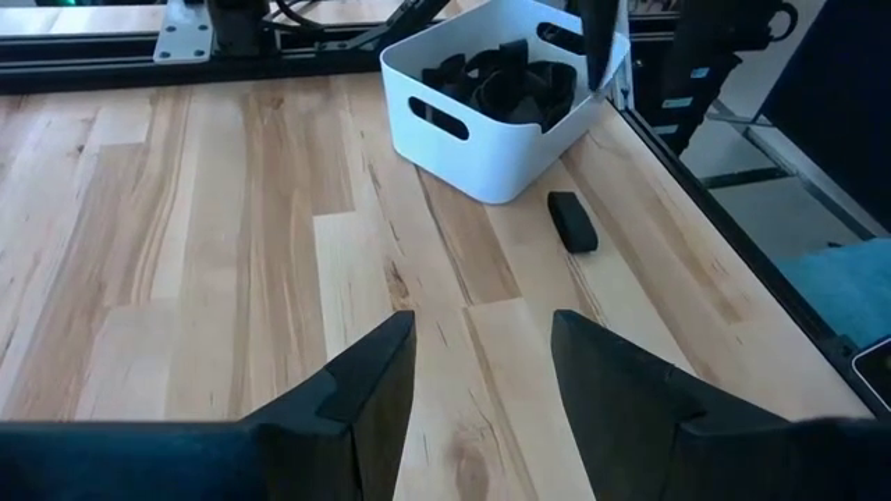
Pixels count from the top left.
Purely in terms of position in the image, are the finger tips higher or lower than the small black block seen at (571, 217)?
Lower
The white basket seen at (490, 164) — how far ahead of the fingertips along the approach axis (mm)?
About 234 millimeters
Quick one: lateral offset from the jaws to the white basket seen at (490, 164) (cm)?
Right 2 centimeters
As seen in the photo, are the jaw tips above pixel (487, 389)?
Yes
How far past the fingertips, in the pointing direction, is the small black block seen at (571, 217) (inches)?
About 9 inches
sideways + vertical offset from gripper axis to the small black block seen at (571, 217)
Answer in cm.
Right 8 centimeters; down 4 centimeters
